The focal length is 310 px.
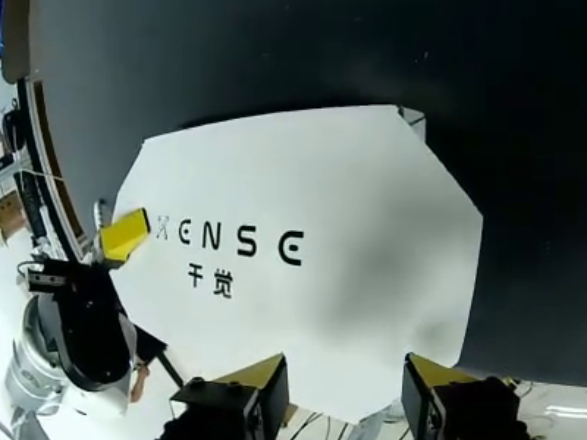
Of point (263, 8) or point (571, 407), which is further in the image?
point (571, 407)

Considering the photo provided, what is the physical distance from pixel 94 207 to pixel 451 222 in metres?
0.529

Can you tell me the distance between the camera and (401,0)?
0.120 m

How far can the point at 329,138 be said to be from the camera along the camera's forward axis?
13.6cm

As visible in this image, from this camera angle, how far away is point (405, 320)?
120 millimetres

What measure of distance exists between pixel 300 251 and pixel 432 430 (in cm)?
9.7

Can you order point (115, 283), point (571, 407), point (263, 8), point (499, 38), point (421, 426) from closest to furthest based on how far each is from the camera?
point (421, 426), point (499, 38), point (263, 8), point (115, 283), point (571, 407)

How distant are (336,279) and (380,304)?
0.89 inches

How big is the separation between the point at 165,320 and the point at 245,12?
208 millimetres

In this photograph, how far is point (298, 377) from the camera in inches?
5.60

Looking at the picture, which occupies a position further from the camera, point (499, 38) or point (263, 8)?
point (263, 8)

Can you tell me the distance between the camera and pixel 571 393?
0.806 m

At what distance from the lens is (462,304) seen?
4.36 inches

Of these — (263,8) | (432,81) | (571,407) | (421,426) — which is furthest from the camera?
(571,407)

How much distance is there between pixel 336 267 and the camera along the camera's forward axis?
135mm

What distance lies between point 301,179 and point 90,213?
1.731 ft

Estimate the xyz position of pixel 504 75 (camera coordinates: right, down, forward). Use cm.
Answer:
(9.3, -7.1, 10.8)

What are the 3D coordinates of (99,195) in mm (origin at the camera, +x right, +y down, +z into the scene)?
(-316, -46, 428)

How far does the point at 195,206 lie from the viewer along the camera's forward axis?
17.8 centimetres

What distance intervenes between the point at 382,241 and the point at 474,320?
0.346ft

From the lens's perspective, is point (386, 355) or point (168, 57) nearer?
point (386, 355)

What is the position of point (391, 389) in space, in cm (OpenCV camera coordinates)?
(4.2, 7.7, 12.0)

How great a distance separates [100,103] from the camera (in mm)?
317
